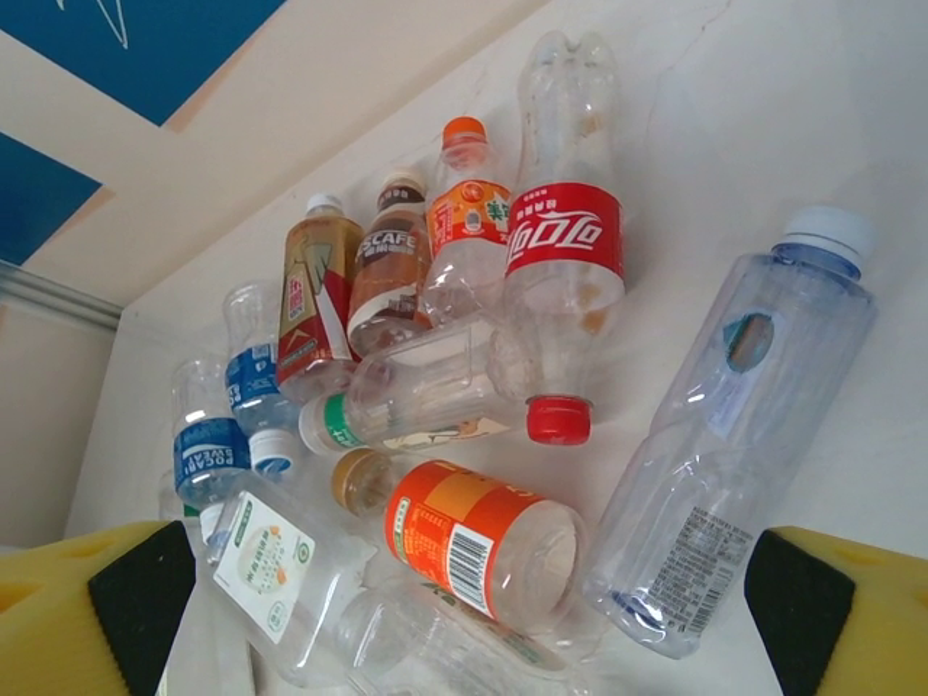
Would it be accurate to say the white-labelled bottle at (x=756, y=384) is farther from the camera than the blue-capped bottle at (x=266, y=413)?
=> No.
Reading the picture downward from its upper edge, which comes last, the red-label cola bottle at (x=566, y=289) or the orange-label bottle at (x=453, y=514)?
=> The orange-label bottle.
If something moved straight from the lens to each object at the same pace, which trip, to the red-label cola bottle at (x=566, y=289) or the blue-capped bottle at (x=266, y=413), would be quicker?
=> The red-label cola bottle.
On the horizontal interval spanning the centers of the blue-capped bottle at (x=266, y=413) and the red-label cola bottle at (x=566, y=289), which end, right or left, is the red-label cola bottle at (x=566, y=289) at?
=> Right.
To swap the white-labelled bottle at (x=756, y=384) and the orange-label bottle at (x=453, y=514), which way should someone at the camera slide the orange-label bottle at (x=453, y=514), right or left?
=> Right.
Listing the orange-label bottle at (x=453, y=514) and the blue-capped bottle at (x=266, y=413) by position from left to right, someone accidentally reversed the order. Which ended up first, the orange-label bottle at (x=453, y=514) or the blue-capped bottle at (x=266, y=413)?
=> The orange-label bottle.
